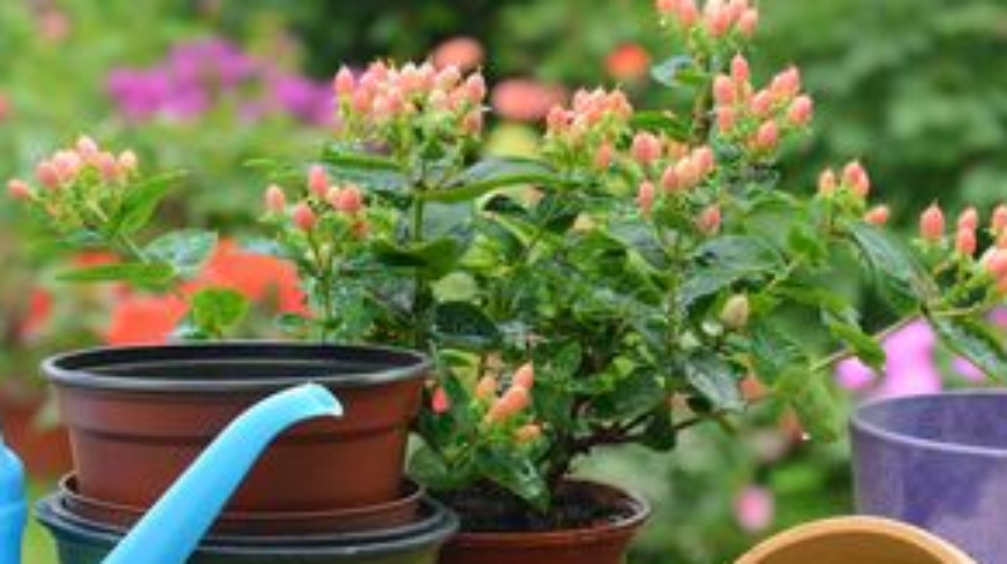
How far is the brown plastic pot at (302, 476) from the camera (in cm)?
136.2
